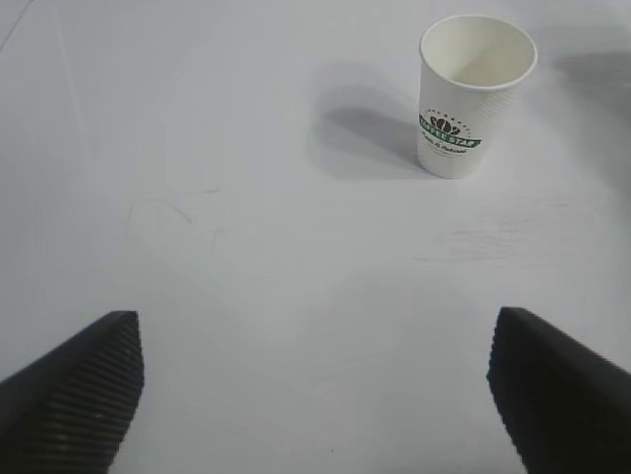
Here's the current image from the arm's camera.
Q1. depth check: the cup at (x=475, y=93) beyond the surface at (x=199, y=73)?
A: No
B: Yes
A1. A

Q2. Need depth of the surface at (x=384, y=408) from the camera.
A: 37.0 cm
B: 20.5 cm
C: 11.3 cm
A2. A

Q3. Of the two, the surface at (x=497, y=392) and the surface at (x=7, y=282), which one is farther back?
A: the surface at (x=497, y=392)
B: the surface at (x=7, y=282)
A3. B

